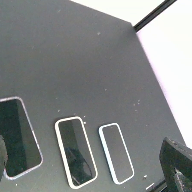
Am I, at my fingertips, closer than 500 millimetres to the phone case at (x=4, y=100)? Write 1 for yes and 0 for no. 1
